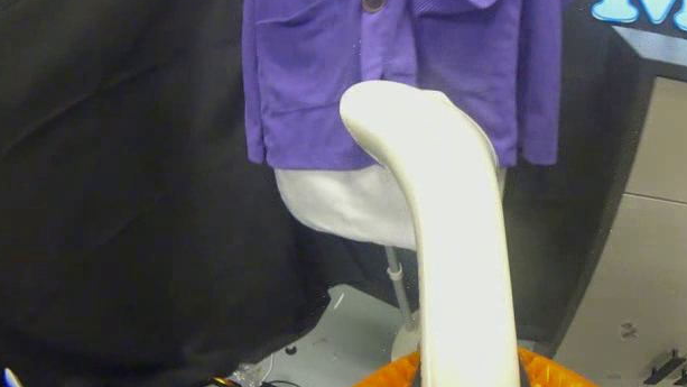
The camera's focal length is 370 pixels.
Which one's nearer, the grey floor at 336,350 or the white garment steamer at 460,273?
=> white garment steamer
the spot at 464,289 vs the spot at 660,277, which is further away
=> spot at 660,277
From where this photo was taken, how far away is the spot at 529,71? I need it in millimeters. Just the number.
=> 315
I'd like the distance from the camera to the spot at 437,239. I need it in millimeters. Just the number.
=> 122
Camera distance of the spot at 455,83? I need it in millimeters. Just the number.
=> 337
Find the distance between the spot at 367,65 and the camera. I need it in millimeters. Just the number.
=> 349
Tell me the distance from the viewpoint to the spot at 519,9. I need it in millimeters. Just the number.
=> 277
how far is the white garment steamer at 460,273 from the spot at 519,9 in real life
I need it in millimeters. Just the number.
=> 307
